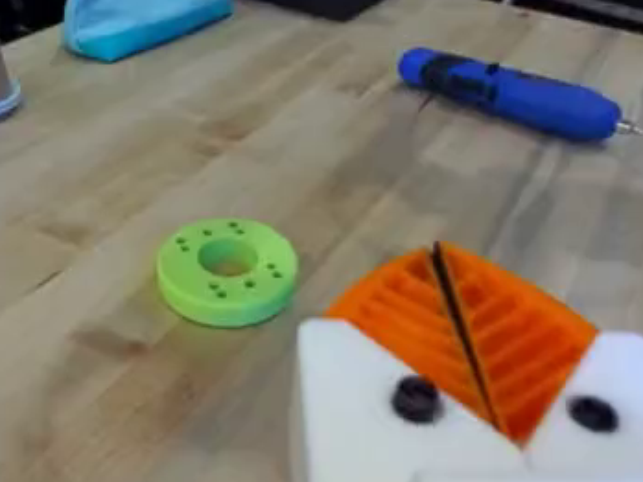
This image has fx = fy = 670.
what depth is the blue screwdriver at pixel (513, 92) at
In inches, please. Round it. 24 in
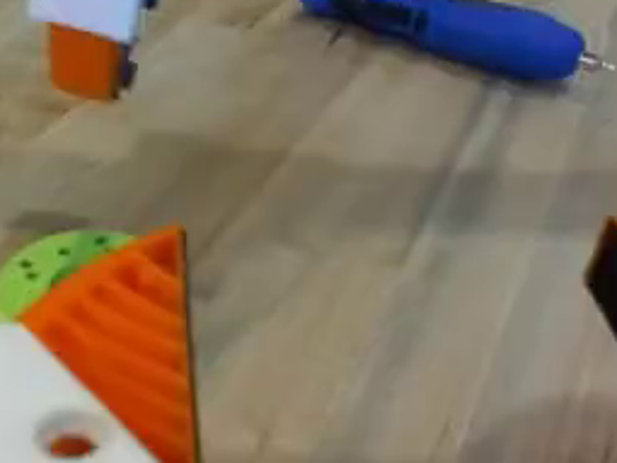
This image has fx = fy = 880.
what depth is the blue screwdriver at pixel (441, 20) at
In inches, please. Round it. 25 in
